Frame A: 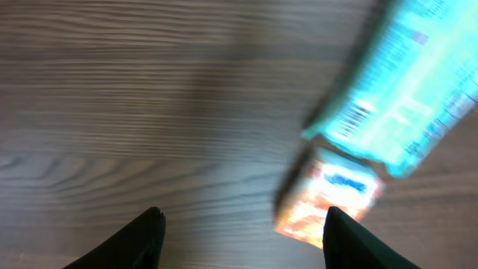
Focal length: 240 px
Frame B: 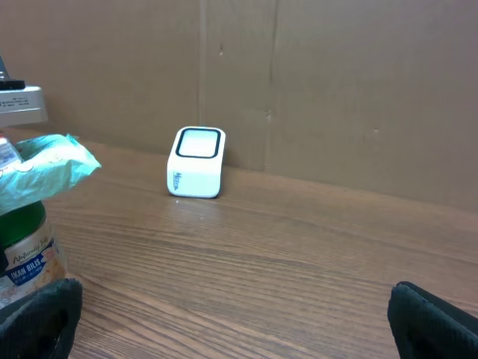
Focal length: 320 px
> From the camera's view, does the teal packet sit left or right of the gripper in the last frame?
left
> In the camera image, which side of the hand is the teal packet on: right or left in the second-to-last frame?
right
